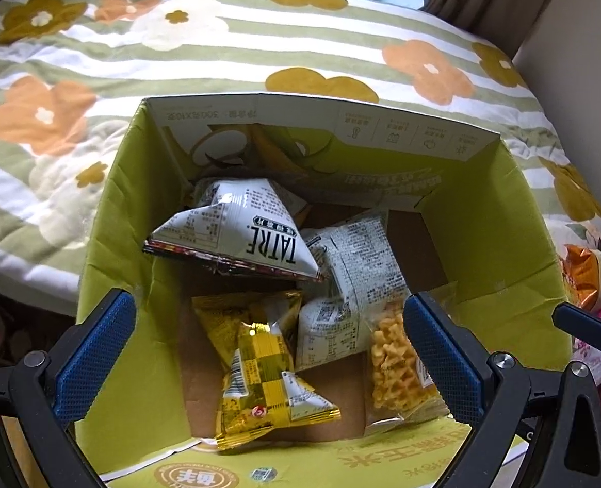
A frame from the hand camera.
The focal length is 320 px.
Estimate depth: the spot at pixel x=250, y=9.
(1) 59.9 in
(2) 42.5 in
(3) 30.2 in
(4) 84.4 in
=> 3
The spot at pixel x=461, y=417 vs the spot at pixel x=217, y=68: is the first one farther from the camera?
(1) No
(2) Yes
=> 1
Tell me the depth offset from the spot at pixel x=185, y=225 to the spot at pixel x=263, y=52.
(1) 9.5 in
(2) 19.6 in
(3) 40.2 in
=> 2
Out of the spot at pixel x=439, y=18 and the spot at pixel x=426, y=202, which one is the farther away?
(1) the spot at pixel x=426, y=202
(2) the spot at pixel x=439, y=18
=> 2
